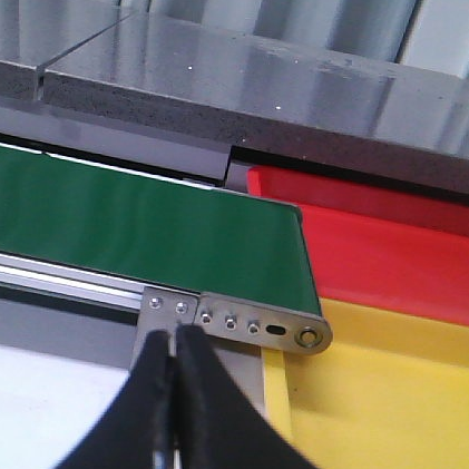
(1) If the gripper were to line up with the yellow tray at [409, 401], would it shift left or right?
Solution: right
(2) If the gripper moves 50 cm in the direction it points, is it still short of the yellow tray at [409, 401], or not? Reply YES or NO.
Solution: NO
